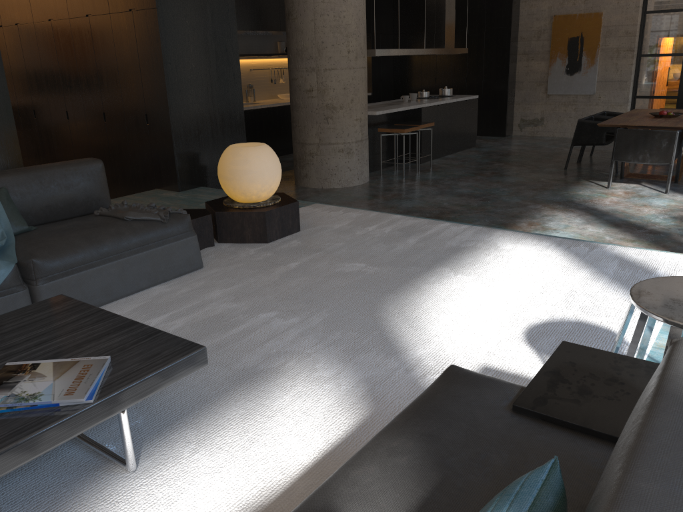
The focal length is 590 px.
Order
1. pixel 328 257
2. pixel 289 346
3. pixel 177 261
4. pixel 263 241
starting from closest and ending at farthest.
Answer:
pixel 289 346 < pixel 177 261 < pixel 328 257 < pixel 263 241

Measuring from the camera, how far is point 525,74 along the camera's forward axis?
1226 cm

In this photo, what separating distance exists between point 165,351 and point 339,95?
247 inches

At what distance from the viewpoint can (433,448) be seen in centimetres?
131

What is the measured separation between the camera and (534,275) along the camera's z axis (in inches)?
134

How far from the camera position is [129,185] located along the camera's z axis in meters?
6.43

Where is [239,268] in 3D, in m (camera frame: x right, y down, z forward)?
(-0.64, 0.08, 3.67)

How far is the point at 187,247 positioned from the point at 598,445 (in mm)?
2734

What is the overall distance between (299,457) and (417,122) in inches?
312

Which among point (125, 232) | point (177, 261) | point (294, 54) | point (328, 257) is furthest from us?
point (294, 54)

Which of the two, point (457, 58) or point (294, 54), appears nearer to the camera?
point (294, 54)

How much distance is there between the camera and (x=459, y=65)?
1263 centimetres

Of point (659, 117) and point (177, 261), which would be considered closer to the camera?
point (177, 261)

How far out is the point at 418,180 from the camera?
8.42 m

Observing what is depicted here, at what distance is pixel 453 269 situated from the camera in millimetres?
3521

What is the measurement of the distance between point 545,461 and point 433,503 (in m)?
0.29

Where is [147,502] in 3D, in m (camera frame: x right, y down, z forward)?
(-0.57, 0.72, 1.72)

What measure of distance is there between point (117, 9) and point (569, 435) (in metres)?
5.87

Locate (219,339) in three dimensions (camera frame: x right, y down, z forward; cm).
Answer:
(-57, 38, 274)

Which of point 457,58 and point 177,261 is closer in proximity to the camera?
point 177,261

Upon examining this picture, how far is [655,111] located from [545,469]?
9.60m

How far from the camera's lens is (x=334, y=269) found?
11.8 ft

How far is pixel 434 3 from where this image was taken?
1018 cm
